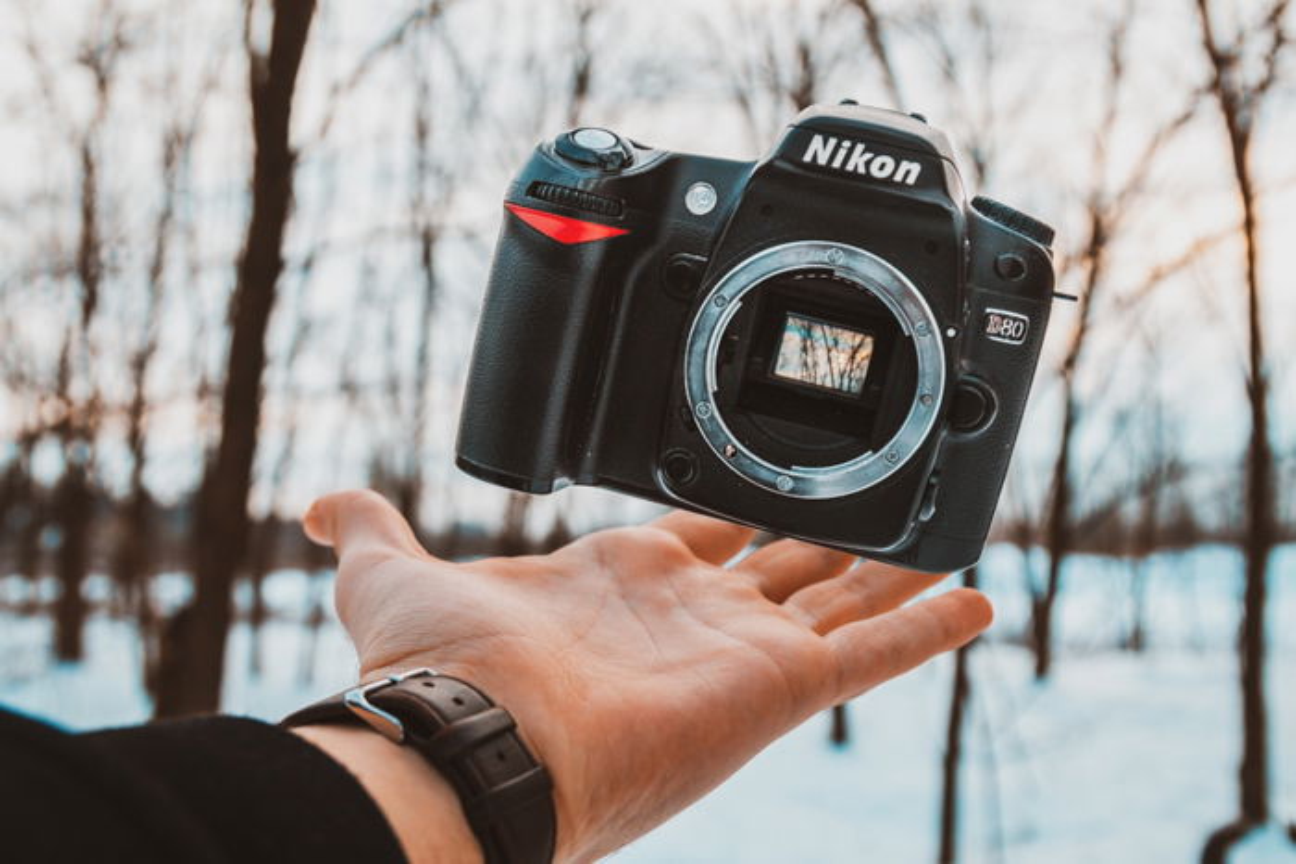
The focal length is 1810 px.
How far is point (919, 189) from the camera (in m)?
0.435
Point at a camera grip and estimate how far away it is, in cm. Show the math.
Position in the image: (534, 359)
Opposite edges: (508, 485), (556, 241)
Size in pixels = √((556 - 508)² + (485 - 241)²) = 249 px
Actual size ≈ 6.3 cm
Distance = focal length × actual size / size in pixels = 1810 × 6.3 / 249 = 45.8 cm
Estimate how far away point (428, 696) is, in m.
0.355
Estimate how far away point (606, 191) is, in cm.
45.4
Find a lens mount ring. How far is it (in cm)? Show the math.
Position in the image: (863, 280)
Opposite edges: (693, 320), (935, 413)
Size in pixels = √((935 - 693)² + (413 - 320)²) = 259 px
Actual size ≈ 6.3 cm
Distance = focal length × actual size / size in pixels = 1810 × 6.3 / 259 = 44.0 cm
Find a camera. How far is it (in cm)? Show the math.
Position in the image: (767, 332)
Opposite edges: (484, 315), (1039, 348)
Size in pixels = √((1039 - 484)² + (348 - 315)²) = 556 px
Actual size ≈ 13.7 cm
Distance = focal length × actual size / size in pixels = 1810 × 13.7 / 556 = 44.6 cm
